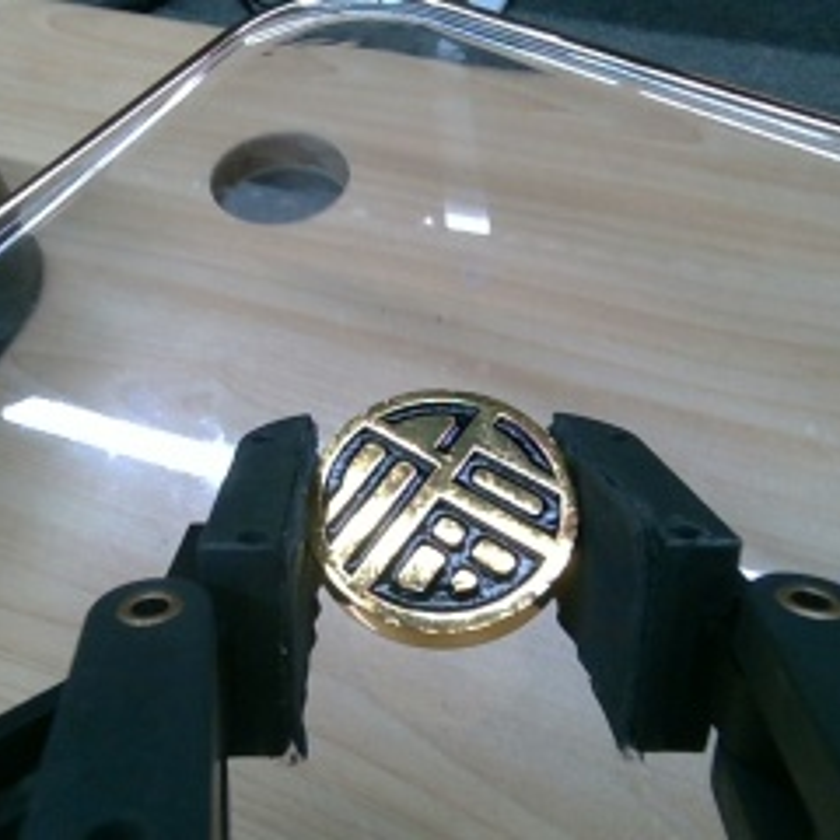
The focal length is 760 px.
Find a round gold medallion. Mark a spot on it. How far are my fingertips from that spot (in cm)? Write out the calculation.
Where the fingertips would meet: pixel (426, 464), depth: about 11.2 cm
Round gold medallion: pixel (446, 519), depth: about 8.6 cm
Forward = object depth - fingertip depth = 8.6 - 11.2 = -2.6 cm
Right of the fingertips: about 0.0 cm
Down from the fingertips: about 0.5 cm
Distance = sqrt(forward^2 + right^2 + down^2) = sqrt((-2.6)^2 + 0.0^2 + 0.5^2) = 2.6 cm
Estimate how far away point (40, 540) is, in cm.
20.1
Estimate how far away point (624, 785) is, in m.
0.166
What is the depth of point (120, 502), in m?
0.207
